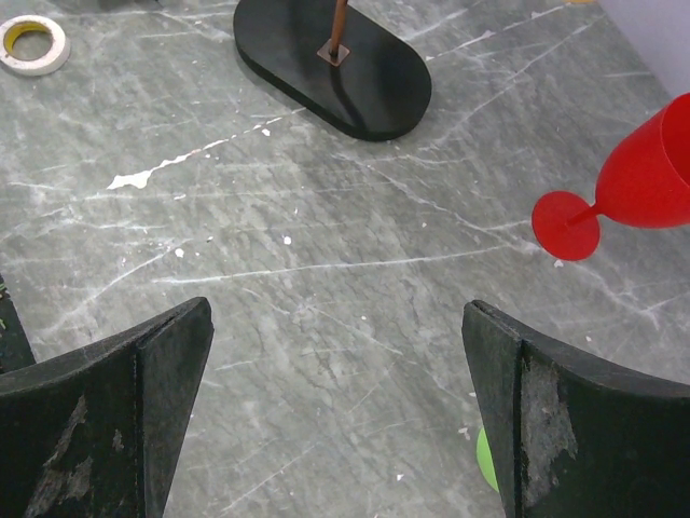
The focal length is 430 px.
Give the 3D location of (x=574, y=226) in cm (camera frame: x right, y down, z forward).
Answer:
(22.5, -3.0, 42.8)

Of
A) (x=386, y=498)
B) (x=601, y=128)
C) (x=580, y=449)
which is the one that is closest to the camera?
(x=580, y=449)

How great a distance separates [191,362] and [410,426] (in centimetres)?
27.5

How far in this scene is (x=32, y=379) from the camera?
7.4 cm

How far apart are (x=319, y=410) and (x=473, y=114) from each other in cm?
33.5

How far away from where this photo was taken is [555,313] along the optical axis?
1.328 ft

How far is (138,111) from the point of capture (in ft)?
1.314

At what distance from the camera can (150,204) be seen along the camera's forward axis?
0.379 meters

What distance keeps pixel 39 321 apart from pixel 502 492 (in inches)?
14.72

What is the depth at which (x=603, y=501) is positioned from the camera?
0.243 ft

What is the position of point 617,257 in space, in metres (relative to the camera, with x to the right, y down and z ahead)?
(0.270, 0.001, 0.430)

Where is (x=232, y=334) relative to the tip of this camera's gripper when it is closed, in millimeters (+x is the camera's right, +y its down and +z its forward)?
(-99, 49, 210)

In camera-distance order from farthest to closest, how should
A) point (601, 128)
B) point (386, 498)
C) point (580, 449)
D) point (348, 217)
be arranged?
1. point (601, 128)
2. point (348, 217)
3. point (386, 498)
4. point (580, 449)

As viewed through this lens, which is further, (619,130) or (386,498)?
(619,130)

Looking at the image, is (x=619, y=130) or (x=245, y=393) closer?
(x=245, y=393)

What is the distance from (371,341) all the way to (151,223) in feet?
0.724

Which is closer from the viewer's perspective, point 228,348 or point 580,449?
point 580,449

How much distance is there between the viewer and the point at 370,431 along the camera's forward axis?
1.162 ft

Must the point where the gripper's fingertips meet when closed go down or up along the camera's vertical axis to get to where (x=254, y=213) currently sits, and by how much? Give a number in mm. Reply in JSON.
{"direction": "up", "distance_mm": 56}

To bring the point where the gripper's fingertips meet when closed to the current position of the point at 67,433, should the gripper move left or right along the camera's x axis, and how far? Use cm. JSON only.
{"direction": "left", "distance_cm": 4.6}

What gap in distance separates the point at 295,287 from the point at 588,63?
43.0 centimetres

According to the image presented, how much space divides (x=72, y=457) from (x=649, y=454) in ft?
0.304

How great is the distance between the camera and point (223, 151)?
1.316ft

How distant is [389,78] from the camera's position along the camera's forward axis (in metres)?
0.428

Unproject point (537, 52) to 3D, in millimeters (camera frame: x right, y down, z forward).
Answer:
(214, -236, 487)

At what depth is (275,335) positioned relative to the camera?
0.364 meters

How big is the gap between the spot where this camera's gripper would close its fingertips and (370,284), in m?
0.238
